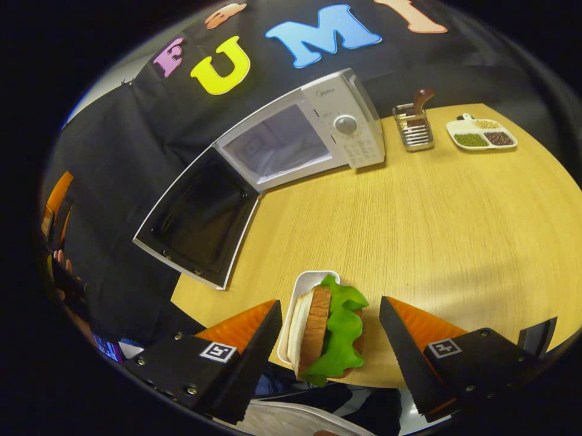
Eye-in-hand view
From pixel x=231, y=219 to the round wooden table at pixel x=454, y=230 it is 0.477 m.
Between the small white divided dish at pixel x=481, y=134 and the white microwave at pixel x=303, y=136, the one lying at greater depth is the white microwave.
The nearer to the camera, of pixel x=231, y=219 and pixel x=364, y=353, is pixel x=364, y=353.
The direct distance between the small white divided dish at pixel x=481, y=134 and the white microwave at pixel x=303, y=136 works out to 0.440 m.
The camera sees the round wooden table at pixel x=454, y=230 at a depth of 0.194 m.
Of pixel x=485, y=173 and pixel x=439, y=94, the one in front from the camera's view is pixel x=485, y=173.
Pixel x=264, y=256 is at a depth of 0.409 m.
Between pixel x=364, y=353 and pixel x=485, y=173, the distance is 0.373 m.
